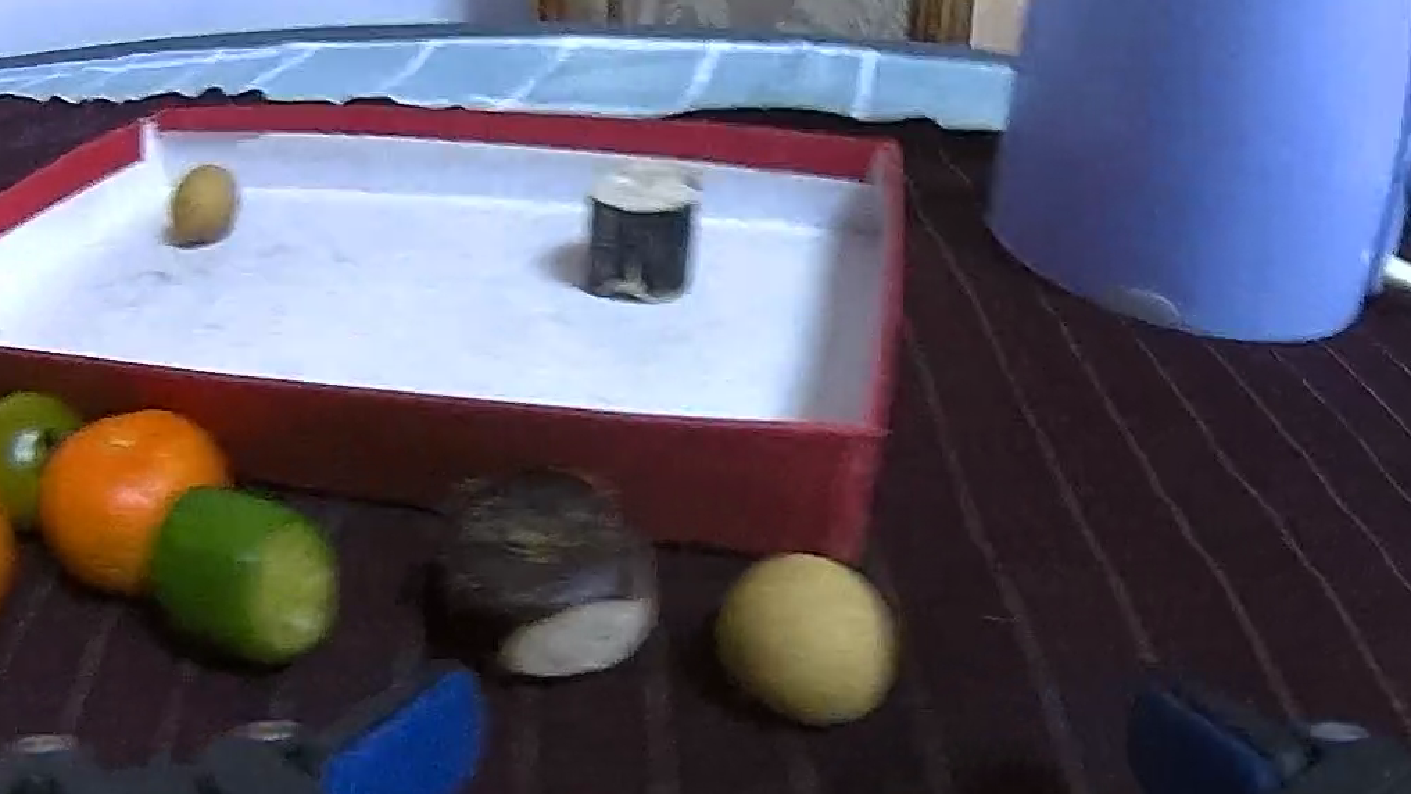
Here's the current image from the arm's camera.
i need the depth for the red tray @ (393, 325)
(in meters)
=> 0.288 meters
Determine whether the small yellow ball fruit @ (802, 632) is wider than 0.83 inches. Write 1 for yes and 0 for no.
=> 1
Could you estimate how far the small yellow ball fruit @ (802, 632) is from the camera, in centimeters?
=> 17.3 centimeters
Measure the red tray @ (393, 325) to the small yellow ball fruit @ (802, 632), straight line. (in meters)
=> 0.180 meters
